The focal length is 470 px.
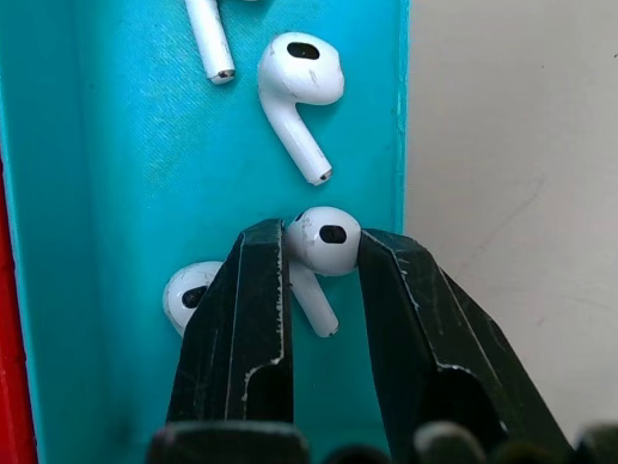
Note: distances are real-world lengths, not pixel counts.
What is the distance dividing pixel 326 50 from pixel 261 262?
2.00 inches

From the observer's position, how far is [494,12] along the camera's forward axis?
11.3cm

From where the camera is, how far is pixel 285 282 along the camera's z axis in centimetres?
7.4

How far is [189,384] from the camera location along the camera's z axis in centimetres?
6.1

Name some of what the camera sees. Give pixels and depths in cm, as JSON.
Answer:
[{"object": "blue tray", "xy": [92, 165], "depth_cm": 10.3}]

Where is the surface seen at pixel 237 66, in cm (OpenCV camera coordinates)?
(-1.7, -3.8, 10.7)

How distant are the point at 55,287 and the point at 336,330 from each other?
6.2 cm

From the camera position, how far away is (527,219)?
126mm

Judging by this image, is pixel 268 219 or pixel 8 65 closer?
pixel 8 65

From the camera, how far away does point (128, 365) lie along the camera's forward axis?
11.5 cm

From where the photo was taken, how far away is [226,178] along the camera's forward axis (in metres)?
0.110

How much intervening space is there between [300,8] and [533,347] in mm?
108

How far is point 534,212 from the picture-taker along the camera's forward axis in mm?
126

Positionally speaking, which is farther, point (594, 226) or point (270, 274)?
point (594, 226)

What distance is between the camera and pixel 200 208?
0.109 metres

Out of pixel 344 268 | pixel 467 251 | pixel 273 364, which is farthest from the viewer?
pixel 467 251

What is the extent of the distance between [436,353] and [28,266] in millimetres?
70

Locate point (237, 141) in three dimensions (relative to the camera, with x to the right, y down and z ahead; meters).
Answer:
(-0.017, -0.021, 0.110)
